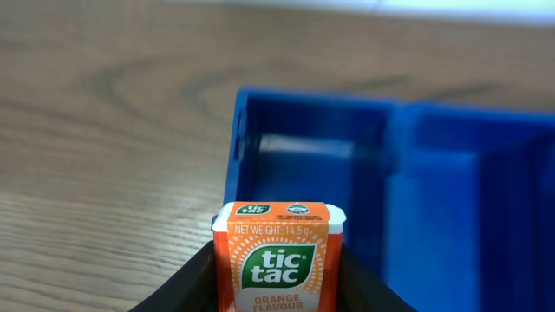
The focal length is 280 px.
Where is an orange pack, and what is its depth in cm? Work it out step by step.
Pixel: (278, 238)
Edges: (216, 256), (339, 256)
Span in pixels = 339 - 216 = 123 px
True span: about 3.4 cm
Distance from the camera = focal length * true span / span in pixels = 280 * 3.4 / 123 = 7.7 cm
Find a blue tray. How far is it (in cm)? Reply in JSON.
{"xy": [434, 172], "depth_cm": 23.0}
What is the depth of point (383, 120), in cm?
17.1
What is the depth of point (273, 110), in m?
0.182
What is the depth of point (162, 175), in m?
0.262
